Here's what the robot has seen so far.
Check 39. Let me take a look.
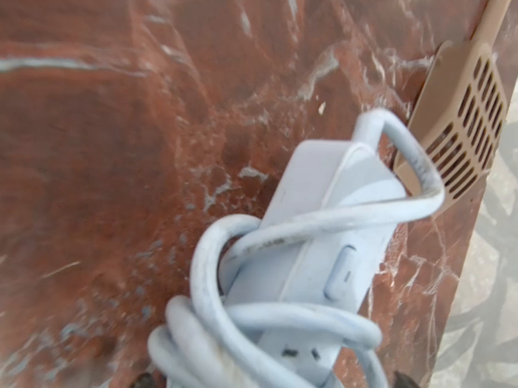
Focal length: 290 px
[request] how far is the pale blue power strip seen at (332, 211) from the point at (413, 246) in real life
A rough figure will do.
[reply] Just about 0.18 m.
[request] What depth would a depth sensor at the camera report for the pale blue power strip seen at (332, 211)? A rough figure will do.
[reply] Roughly 0.08 m from the viewpoint.
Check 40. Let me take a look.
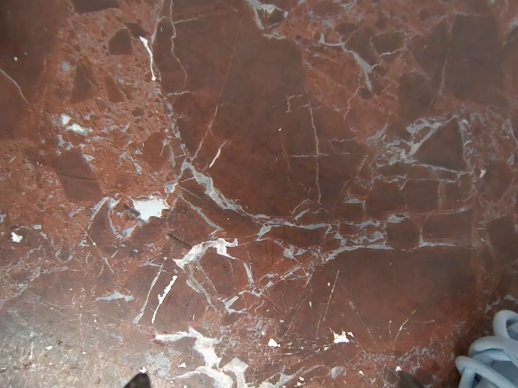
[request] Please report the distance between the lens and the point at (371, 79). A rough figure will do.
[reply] It's 0.22 m away.
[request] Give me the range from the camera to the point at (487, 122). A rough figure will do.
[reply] About 0.23 m.
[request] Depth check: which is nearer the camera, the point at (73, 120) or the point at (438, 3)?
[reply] The point at (73, 120) is nearer.
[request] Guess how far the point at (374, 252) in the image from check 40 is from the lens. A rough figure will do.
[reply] Approximately 0.21 m.
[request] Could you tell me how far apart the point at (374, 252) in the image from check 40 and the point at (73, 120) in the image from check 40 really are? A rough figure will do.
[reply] Close to 0.22 m.
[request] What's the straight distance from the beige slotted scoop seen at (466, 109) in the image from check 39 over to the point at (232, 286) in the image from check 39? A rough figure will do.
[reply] About 0.18 m, straight-line.
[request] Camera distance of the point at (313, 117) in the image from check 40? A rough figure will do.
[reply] Looks like 0.21 m.
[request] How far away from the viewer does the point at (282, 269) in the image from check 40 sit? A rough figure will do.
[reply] I'd say 0.20 m.
